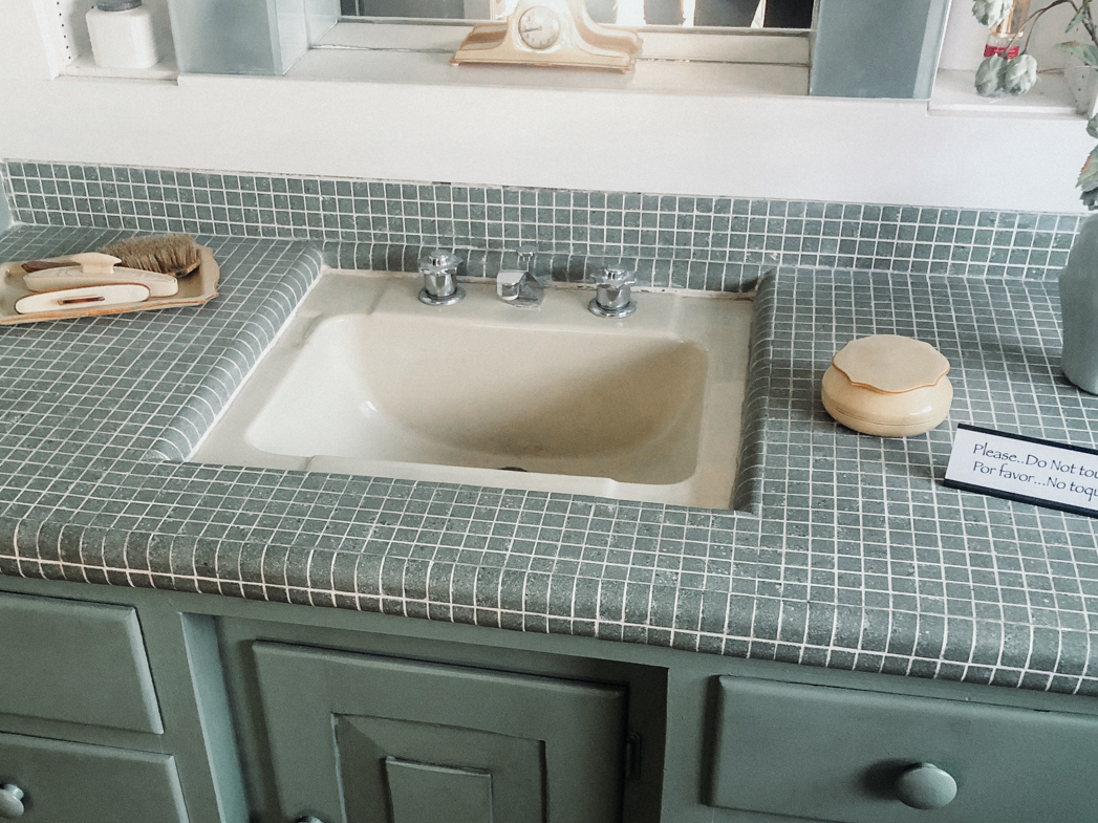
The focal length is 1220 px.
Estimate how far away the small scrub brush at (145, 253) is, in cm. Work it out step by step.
Edge pixels: (102, 251), (198, 251)
True size across the view ≈ 11.8 cm
Size in pixels = 198 - 102 = 96 px
Distance = focal length × true size / size in pixels = 1220 × 11.8 / 96 = 150.0 cm
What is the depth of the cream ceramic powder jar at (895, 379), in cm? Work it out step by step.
Edge pixels: (821, 390), (953, 390)
True size across the view ≈ 12.8 cm
Size in pixels = 953 - 821 = 132 px
Distance = focal length × true size / size in pixels = 1220 × 12.8 / 132 = 118.3 cm
